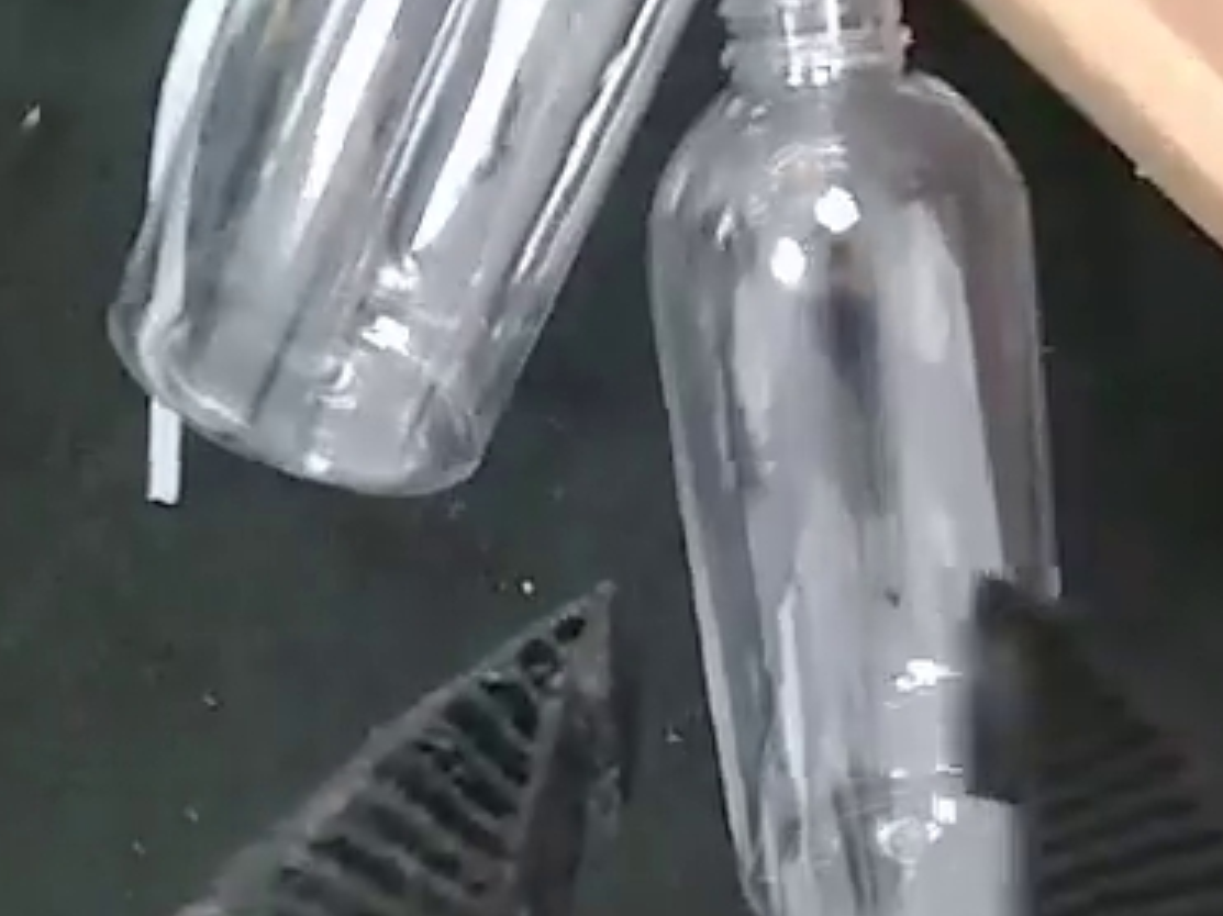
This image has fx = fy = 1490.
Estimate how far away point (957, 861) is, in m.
0.164
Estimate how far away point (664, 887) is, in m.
0.217
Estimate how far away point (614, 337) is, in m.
0.188
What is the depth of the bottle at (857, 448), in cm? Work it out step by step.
Physical size ~ 4.0 cm
Endpoints: (677, 465), (1041, 432)
Size in the image = sqrt((1041 - 677)**2 + (465 - 432)**2) = 365 px
Distance from the camera = focal length * physical size / size in the image = 1490 * 4.0 / 365 = 16.3 cm
